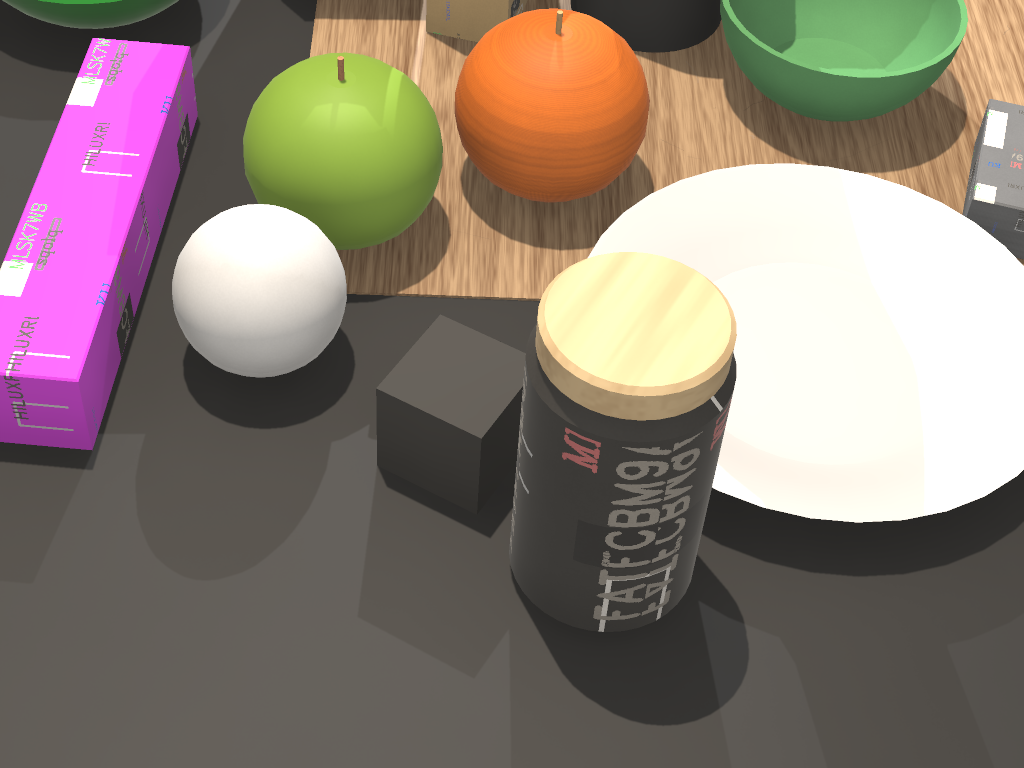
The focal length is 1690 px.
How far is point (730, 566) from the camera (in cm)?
61.5
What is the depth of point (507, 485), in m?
0.64
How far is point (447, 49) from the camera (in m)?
0.81
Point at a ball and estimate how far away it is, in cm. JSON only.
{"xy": [259, 290], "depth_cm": 61.7}
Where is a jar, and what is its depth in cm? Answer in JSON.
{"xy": [619, 438], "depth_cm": 50.9}
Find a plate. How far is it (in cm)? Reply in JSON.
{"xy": [850, 338], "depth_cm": 68.8}
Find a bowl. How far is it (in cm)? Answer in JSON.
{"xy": [845, 49], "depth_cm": 81.8}
